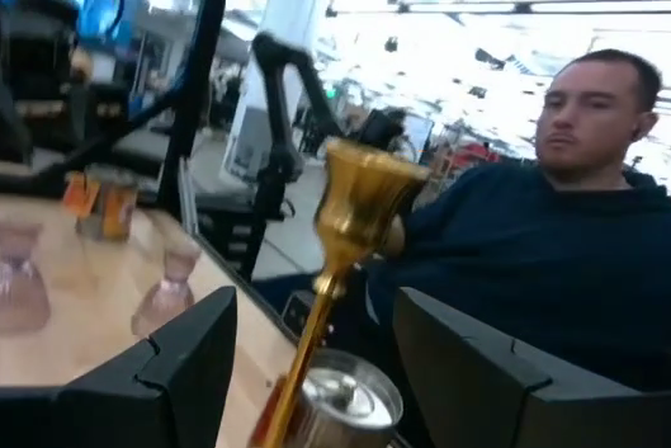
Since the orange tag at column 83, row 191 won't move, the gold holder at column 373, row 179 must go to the left in the image to meet it.
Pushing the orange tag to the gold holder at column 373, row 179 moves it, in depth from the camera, closer
